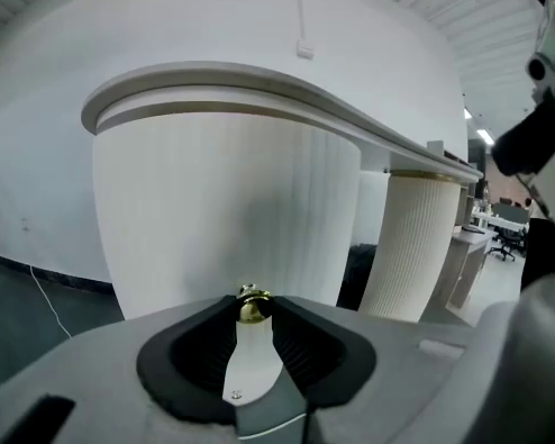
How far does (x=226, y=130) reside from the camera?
0.357 ft

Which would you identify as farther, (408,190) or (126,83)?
(408,190)

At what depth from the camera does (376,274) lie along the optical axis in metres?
0.66

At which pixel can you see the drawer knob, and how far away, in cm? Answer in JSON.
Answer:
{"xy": [253, 309], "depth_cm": 10.5}

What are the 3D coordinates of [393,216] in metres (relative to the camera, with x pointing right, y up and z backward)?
(0.429, 0.019, -0.573)

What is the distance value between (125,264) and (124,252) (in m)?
0.01

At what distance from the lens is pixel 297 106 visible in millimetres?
155

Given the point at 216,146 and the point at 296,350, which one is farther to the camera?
the point at 216,146

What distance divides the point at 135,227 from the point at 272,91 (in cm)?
16.8

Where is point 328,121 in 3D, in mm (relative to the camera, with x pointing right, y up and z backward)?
(64, 121, -186)

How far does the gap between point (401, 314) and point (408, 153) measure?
0.60 metres

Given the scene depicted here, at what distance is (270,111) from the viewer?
0.15 metres

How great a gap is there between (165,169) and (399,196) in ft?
2.25

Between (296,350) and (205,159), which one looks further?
(205,159)

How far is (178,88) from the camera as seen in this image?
0.11 metres

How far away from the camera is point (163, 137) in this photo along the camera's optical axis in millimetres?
98

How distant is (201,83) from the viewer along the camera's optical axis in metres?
0.11

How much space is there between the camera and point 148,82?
9.3 cm
